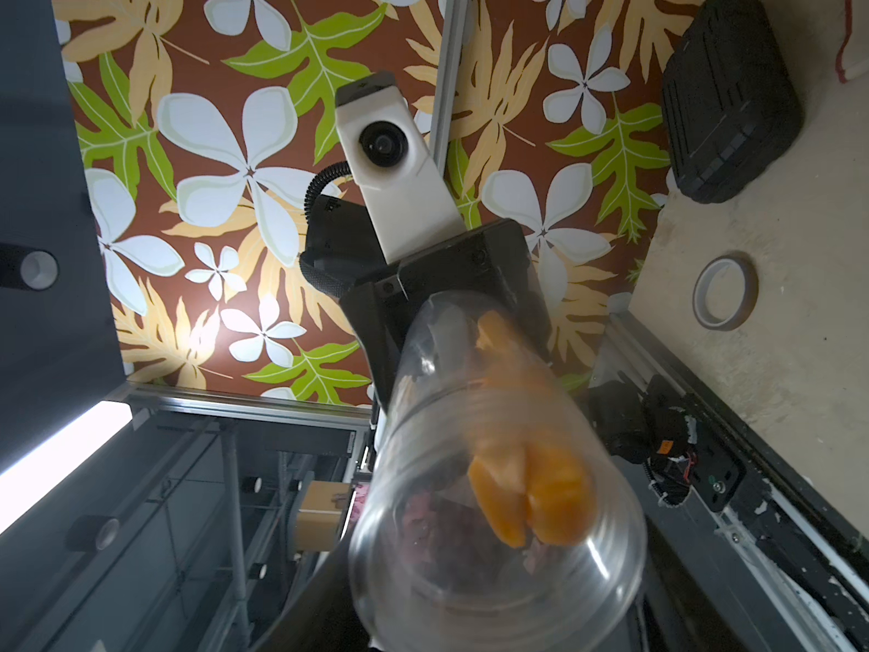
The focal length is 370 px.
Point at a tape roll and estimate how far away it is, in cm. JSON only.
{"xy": [725, 262], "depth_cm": 48.2}
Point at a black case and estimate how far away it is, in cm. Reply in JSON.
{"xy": [732, 111], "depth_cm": 42.7}
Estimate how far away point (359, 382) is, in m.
0.770
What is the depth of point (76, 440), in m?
0.557
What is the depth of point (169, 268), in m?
0.640
